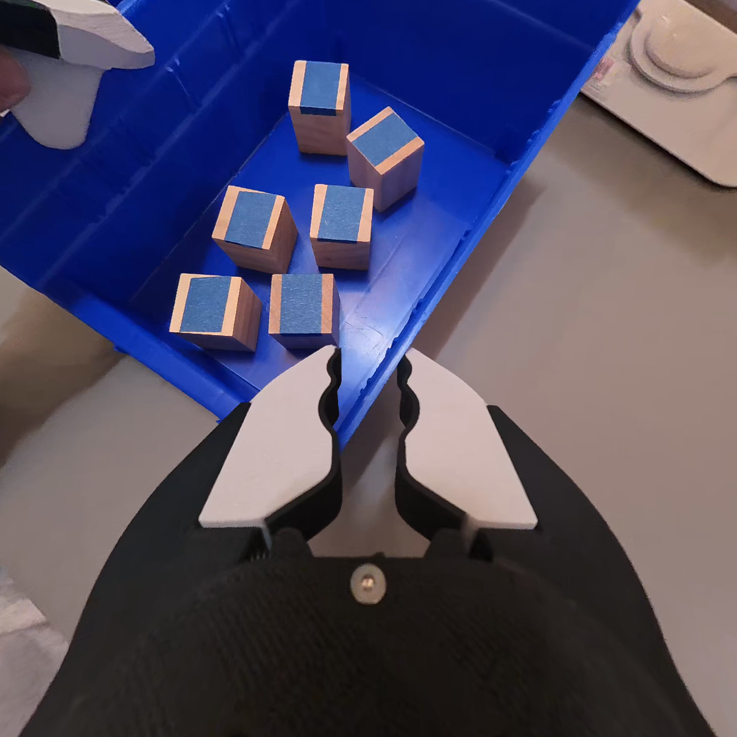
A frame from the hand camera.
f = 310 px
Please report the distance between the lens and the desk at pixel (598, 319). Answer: The camera is 0.228m from the desk at pixel (598, 319).
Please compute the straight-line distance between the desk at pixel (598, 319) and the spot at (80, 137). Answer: Around 0.331m.
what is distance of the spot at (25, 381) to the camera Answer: Somewhere near 0.224m.
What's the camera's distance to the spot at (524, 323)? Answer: Depth: 0.228m.
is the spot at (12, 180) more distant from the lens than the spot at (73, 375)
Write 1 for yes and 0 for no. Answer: 0
